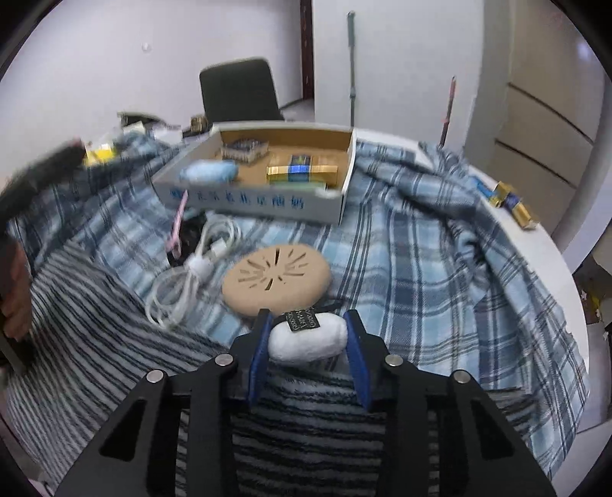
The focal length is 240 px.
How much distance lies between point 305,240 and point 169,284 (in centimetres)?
13.4

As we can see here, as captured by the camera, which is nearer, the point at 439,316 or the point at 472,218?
the point at 439,316

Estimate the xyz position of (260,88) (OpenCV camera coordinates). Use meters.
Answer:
(-0.217, -0.816, 0.922)

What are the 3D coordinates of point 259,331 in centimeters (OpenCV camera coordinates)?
(-2.0, 3.4, 9.9)

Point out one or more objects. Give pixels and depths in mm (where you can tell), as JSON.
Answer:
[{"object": "cardboard box", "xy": [259, 199], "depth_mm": 230}, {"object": "tan disc", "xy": [276, 278], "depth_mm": 163}, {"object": "plaid cloth", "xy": [401, 268], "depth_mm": 201}, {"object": "white pouch", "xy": [308, 343], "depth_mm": 102}, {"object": "white cable", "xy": [191, 275]}, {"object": "blue tissue pack", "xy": [208, 172], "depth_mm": 272}]

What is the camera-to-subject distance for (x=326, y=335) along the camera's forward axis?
104 mm

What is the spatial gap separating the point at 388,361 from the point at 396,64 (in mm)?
1429

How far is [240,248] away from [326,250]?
0.082m

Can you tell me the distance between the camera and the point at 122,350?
13.5 cm

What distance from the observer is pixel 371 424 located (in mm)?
110

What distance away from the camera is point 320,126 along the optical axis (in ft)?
1.087

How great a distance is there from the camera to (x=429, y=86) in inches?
35.54

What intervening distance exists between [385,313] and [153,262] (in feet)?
0.736

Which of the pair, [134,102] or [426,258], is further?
[134,102]

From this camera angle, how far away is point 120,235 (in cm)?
24.0

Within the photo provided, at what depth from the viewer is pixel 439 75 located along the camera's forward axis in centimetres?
82.3

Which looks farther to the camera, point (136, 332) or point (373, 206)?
point (373, 206)

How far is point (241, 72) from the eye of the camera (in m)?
0.823
